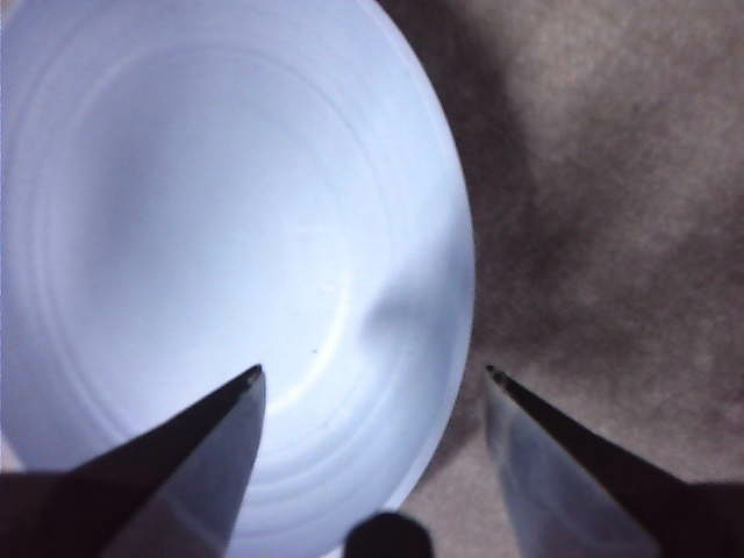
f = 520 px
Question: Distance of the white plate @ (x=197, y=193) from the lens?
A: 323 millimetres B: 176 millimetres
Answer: B: 176 millimetres

